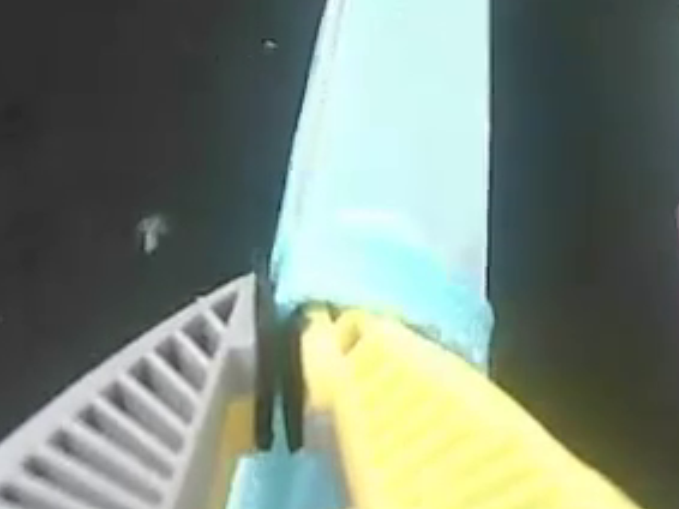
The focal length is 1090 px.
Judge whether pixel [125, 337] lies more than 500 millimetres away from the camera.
No
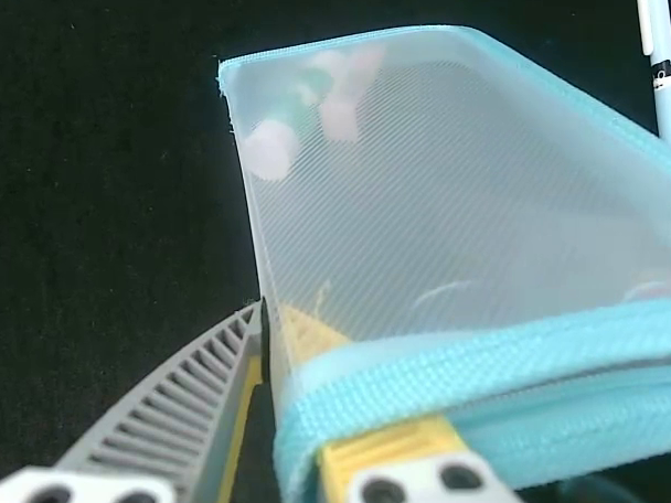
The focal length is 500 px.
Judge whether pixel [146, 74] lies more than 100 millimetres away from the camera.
Yes
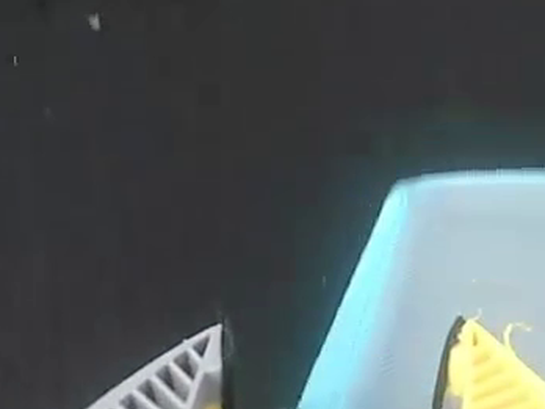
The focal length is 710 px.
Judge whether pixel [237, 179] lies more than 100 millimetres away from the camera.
Yes
